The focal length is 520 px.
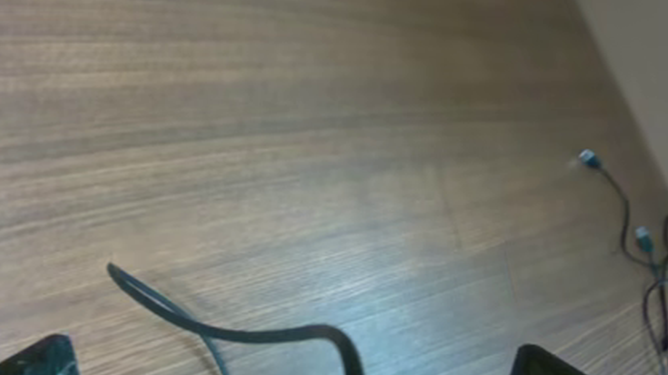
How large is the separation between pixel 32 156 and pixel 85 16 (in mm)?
126

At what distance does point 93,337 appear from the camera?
0.32m

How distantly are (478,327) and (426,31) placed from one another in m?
0.34

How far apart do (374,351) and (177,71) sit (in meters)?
0.28

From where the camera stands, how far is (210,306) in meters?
0.37

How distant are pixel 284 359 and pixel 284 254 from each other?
82mm

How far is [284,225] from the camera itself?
0.43m

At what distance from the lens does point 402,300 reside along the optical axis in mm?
469

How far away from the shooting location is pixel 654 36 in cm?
80.5

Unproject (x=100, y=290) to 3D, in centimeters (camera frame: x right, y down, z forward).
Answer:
(-15.5, 6.9, 33.4)

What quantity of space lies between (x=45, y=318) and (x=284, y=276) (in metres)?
0.17

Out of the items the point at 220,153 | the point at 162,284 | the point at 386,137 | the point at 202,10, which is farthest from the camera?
the point at 386,137

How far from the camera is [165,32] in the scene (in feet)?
1.41

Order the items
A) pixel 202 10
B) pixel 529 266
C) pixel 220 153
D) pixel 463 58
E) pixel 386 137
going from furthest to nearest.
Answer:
1. pixel 463 58
2. pixel 529 266
3. pixel 386 137
4. pixel 202 10
5. pixel 220 153

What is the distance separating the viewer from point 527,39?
0.75 m

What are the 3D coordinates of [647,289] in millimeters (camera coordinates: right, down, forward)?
(402, 131, 690)

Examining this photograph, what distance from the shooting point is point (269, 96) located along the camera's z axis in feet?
1.53

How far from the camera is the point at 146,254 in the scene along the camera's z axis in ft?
1.18

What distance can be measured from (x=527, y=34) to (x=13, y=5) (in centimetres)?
64.8

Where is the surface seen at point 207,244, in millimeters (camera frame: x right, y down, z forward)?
(-95, 43, 386)

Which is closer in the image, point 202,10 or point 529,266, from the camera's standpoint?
point 202,10

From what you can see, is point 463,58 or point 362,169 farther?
point 463,58

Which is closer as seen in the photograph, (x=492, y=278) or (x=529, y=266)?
(x=492, y=278)
